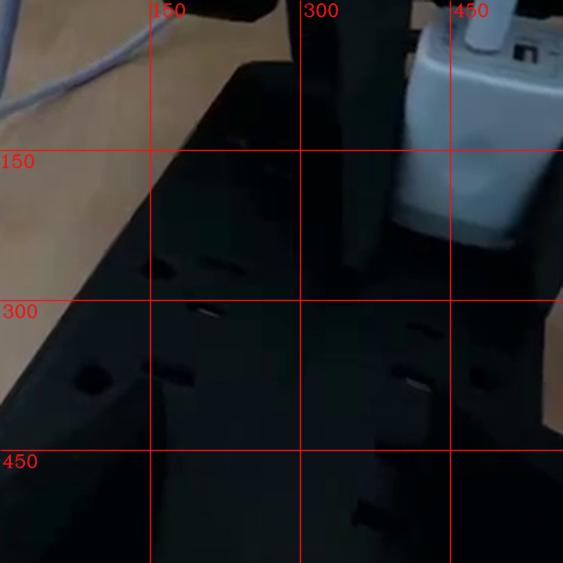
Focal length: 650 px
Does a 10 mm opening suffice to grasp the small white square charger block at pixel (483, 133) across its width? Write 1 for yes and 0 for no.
0
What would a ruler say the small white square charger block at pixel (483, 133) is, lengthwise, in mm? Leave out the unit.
36
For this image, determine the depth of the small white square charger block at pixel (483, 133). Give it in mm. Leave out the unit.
105
